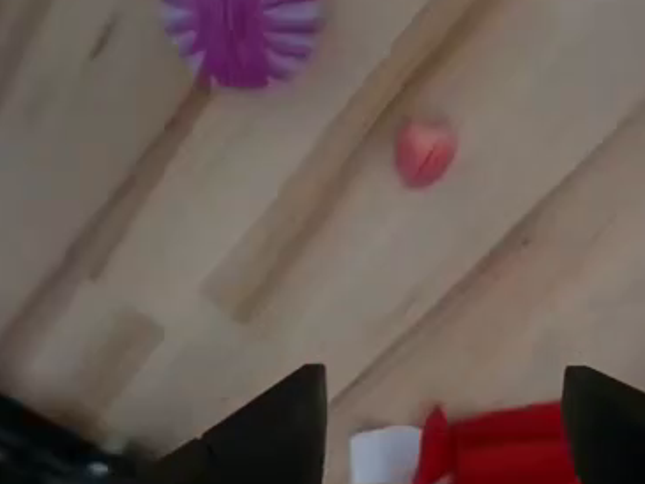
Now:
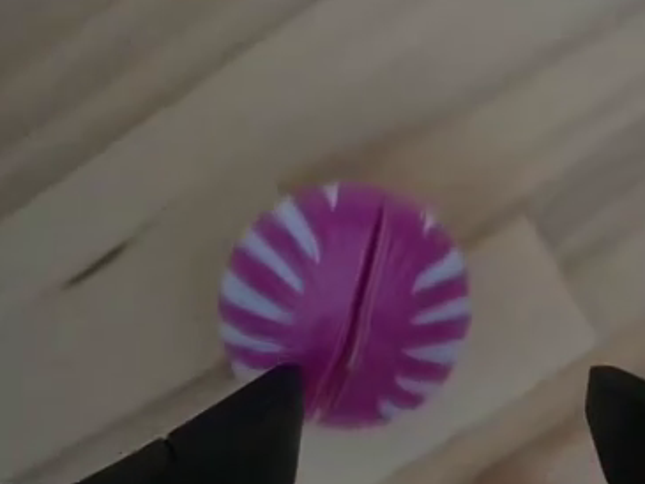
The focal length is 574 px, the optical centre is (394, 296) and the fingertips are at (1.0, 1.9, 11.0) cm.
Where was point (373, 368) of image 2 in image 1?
[247, 27]
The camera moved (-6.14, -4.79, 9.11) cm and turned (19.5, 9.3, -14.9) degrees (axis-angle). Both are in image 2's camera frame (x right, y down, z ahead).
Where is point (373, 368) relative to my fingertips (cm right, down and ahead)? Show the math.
Match in image 1: (247, 27)
Lens distortion: small
Without the rotation = (247, 27) rotated by (-19.5, -9.3, 14.9) degrees = (211, 194)
Parallax in y = 194 - 368 = -174 px
Pixels from centre = 194 - 296 = -102 px
Depth = (focal length · move down - pixels from centre · move ahead) / parallax = (574 · (-4.79) - (-102) · 9.11) / (-174) = (-2749.46 - (-929.22)) / (-174) = -1820.24 / (-174) = 10.5 cm
Right of the camera = (x - centre x) · depth / focal length = (373 - 394) · 10.5 / 574 = -0.4 cm
Down from the camera = (y - centre y) · depth / focal length = (368 - 296) · 10.5 / 574 = 1.3 cm
From the fingertips = (right, down, depth) - fingertips = (-0.4, 1.3, 10.5) - (1.0, 1.9, 11.0) = (-1.4, -0.6, -0.5) cm
Between the fingers? yes
